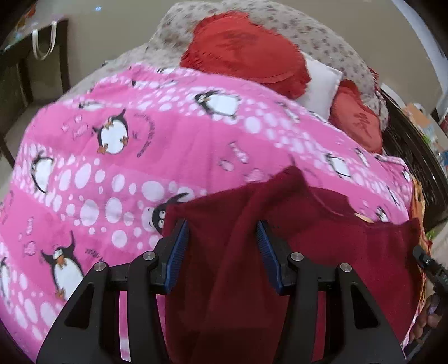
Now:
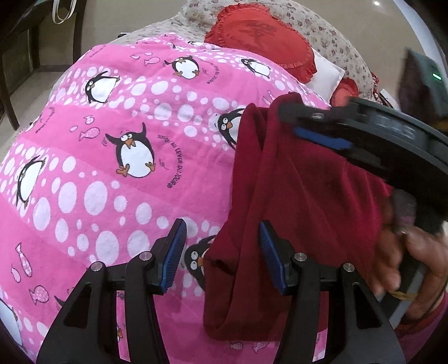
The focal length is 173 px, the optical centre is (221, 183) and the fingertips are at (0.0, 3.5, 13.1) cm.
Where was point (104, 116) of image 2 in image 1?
[40, 222]
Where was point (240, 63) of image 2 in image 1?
[193, 103]
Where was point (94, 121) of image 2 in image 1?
[32, 232]
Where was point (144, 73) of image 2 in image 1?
[74, 151]
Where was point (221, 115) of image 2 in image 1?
[156, 209]
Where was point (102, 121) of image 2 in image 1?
[38, 232]
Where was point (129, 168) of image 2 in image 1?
[65, 292]
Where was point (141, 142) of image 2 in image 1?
[71, 260]
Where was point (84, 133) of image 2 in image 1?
[26, 247]
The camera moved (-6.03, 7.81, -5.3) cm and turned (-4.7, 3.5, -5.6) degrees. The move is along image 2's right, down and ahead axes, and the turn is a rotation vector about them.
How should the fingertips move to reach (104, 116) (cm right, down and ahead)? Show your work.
Match in image 1: (40, 222)
Lens distortion: too large to triangulate
Depth ~ 13.1 cm
Right of the camera ~ -11.4 cm
Down from the camera ~ -6.6 cm
From the fingertips = (right, down, depth) - fingertips = (-11.4, -6.6, 13.1) - (0.0, 3.5, 13.1) = (-11.4, -10.1, 0.0) cm
If I closed now, would that point be between the fingertips? no
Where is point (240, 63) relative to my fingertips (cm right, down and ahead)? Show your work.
Match in image 1: (193, 103)
Lens distortion: too large to triangulate
Depth ~ 21.4 cm
Right of the camera ~ 2.9 cm
Down from the camera ~ -18.1 cm
From the fingertips = (right, down, depth) - fingertips = (2.9, -18.1, 21.4) - (0.0, 3.5, 13.1) = (2.9, -21.6, 8.3) cm
If I closed now, would that point be between the fingertips? no
